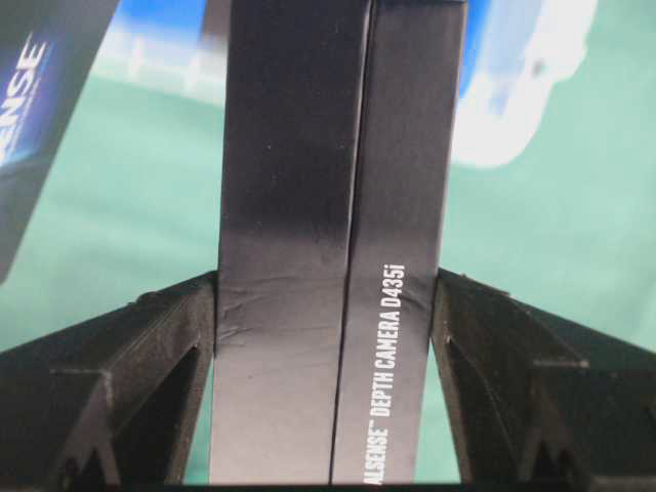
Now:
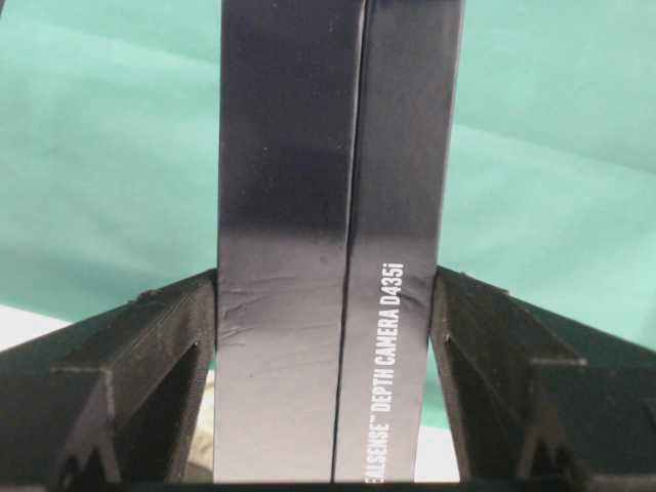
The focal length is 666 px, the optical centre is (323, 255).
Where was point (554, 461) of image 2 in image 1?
on the gripper
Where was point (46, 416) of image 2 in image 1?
on the gripper
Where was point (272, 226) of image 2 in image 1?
moved
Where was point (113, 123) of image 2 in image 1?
[114, 270]
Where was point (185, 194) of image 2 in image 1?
hidden
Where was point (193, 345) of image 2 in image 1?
on the gripper
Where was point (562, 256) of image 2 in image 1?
hidden
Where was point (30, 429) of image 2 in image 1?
on the gripper
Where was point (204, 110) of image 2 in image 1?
[194, 265]
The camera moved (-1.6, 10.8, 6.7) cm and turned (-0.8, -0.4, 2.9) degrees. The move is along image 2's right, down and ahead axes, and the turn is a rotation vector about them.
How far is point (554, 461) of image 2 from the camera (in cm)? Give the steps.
Same point in image 1: it moves with the camera, so can't triangulate
Depth ≈ 8.8 cm
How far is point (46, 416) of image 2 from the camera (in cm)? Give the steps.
Same point in image 1: it moves with the camera, so can't triangulate
Depth ≈ 8.0 cm
